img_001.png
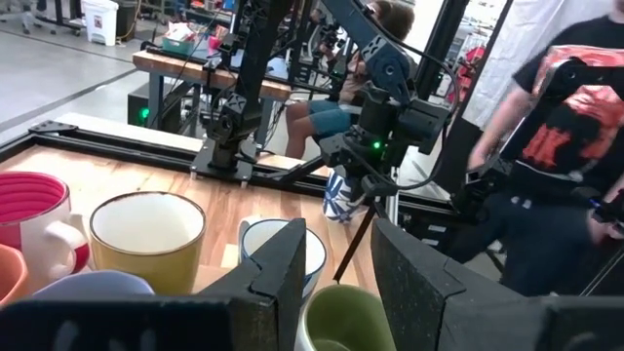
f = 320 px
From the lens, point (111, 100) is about 328.0 centimeters away.
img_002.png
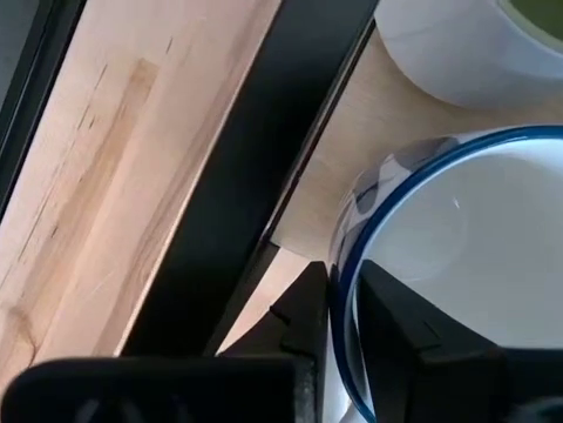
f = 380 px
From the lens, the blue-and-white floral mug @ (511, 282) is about 14.8 centimeters away.
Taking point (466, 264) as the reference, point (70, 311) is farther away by 9.1 centimeters.
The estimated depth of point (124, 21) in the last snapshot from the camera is 21.8 centimeters.
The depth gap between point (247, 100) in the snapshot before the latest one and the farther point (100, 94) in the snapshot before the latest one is 278.9 centimeters.
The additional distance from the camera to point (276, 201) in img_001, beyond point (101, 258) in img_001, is 42.0 centimeters.
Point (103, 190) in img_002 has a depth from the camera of 23.6 centimeters.
